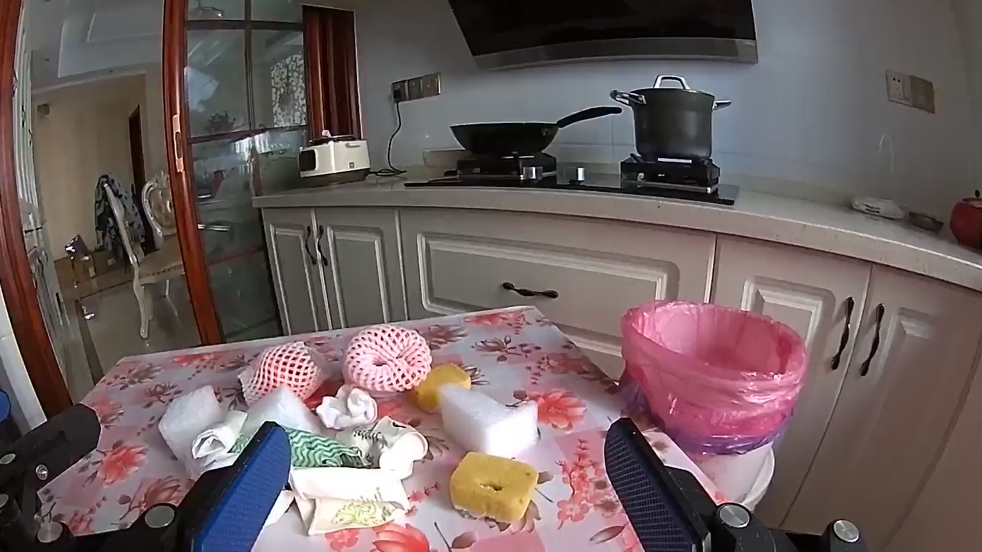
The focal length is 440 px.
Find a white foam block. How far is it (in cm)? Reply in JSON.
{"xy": [487, 426], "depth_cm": 39.4}
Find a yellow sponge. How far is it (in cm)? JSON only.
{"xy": [487, 487], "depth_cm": 34.0}
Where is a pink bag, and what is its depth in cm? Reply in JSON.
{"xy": [714, 373], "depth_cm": 37.5}
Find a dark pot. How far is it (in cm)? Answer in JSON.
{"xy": [671, 117], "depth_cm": 78.0}
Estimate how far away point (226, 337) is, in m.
1.722
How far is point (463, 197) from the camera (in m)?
0.910
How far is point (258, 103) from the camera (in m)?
1.604
